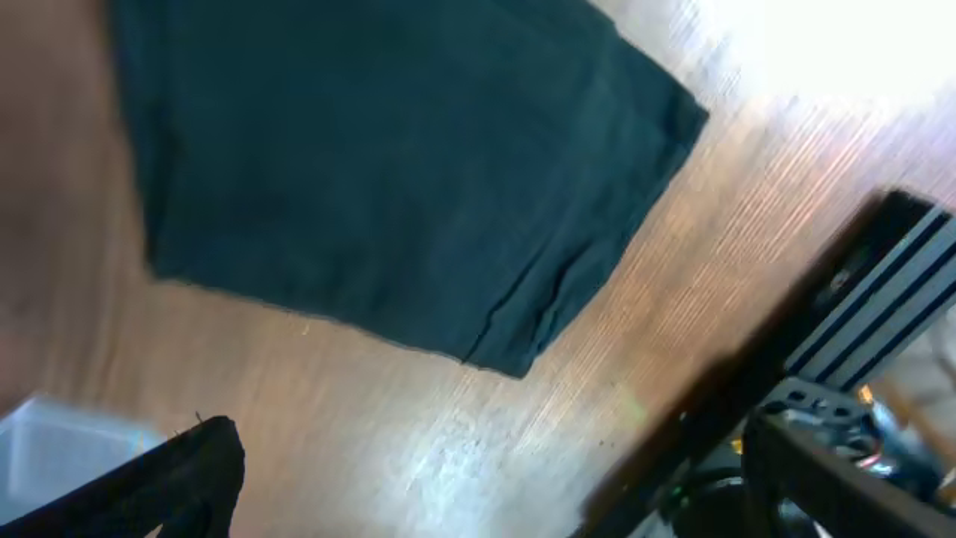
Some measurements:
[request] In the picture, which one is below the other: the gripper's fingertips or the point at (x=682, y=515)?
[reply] The point at (x=682, y=515) appears below the gripper's fingertips in the picture.
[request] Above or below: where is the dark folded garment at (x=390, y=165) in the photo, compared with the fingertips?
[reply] The dark folded garment at (x=390, y=165) appears above the fingertips in the photo.
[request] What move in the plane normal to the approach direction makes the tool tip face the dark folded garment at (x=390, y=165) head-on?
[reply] Adjust 0.032 m to the left and 0.030 m up.
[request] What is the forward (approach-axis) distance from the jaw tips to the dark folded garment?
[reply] Looks like 0.113 m.
